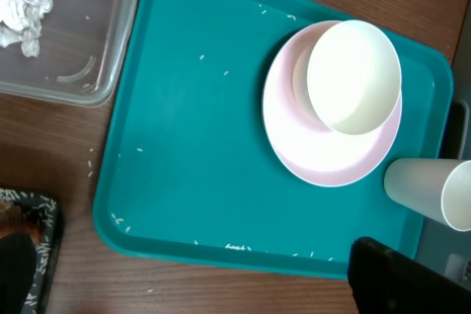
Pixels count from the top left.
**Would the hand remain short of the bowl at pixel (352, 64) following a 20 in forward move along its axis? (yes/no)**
No.

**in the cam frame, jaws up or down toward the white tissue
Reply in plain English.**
As shown by the wrist cam, the gripper reaches the white tissue in aim by moving up.

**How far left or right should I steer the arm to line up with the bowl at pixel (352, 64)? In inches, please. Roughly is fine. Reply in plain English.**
With respect to the gripper tips, the lateral displacement of the bowl at pixel (352, 64) is 7 in right.

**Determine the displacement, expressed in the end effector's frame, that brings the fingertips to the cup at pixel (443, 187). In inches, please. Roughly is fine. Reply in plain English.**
In the end effector's own frame, reaching the cup at pixel (443, 187) takes a move of 10 in right, 5 in down and 8 in forward.

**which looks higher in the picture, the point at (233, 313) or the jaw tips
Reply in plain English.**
In the picture, the jaw tips appear higher than the point at (233, 313).

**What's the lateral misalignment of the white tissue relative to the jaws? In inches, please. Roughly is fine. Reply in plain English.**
Taken left-right from the claw, the white tissue is located 6 in left.

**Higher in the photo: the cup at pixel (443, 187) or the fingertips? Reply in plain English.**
The cup at pixel (443, 187) is higher in the photo.

